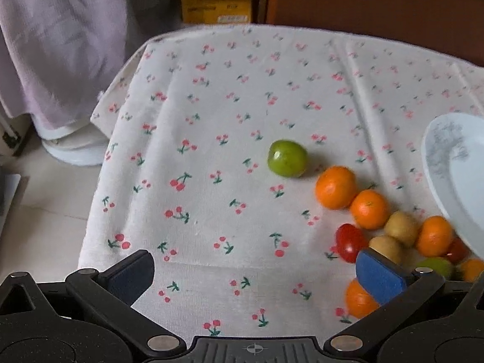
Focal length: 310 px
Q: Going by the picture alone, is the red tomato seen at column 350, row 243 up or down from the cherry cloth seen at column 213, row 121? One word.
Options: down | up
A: down
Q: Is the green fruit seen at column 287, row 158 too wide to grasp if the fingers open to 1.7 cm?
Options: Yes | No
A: Yes
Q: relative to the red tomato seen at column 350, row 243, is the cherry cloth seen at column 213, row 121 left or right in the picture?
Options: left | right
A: left
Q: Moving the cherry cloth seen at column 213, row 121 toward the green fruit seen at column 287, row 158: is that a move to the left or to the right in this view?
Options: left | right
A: right
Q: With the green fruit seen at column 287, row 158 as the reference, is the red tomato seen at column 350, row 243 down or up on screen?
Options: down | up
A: down
